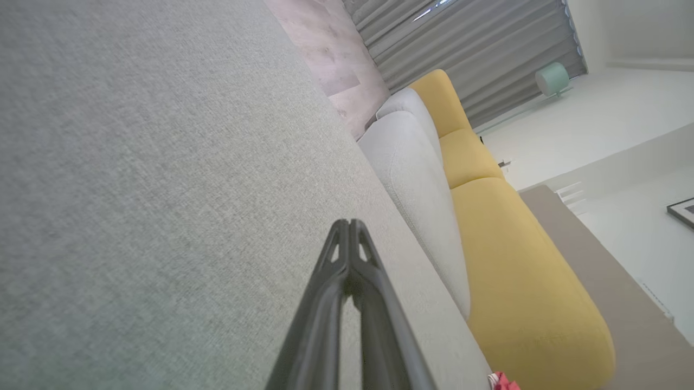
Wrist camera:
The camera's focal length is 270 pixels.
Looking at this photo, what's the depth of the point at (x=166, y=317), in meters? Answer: The estimated depth of the point at (x=166, y=317) from the camera is 0.116 meters.
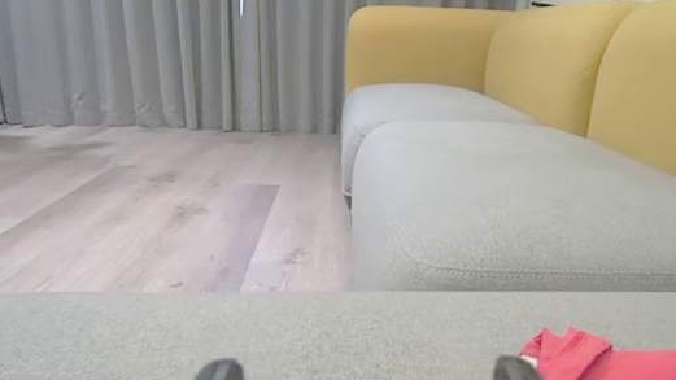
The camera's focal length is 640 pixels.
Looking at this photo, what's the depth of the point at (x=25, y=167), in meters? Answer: The estimated depth of the point at (x=25, y=167) from the camera is 2.672 meters.
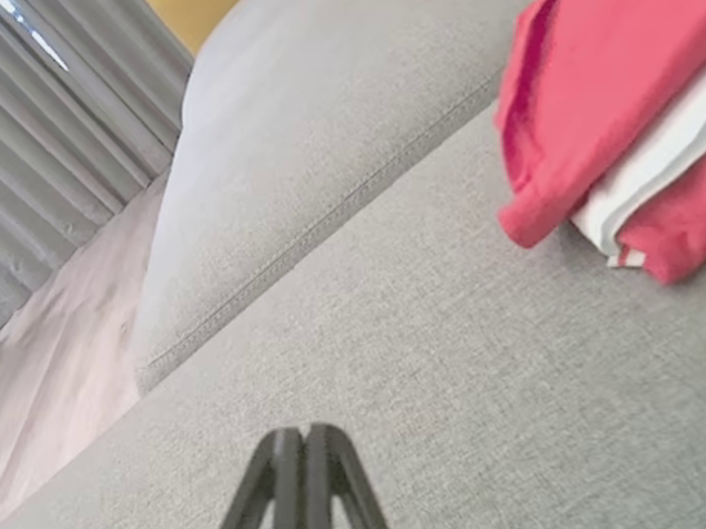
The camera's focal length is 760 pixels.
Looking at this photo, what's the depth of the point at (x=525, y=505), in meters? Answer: The estimated depth of the point at (x=525, y=505) from the camera is 0.198 meters.
